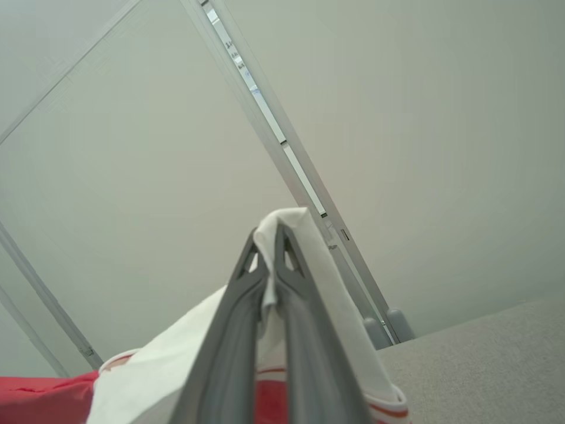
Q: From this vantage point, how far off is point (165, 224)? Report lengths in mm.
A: About 843 millimetres.
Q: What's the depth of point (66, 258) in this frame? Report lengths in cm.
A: About 94.0 centimetres.
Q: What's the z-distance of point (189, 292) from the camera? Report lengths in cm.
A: About 88.9 centimetres.
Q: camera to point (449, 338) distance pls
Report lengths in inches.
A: About 18.7 inches.
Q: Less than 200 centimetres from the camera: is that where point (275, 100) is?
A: Yes.
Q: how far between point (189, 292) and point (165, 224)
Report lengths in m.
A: About 0.229 metres.
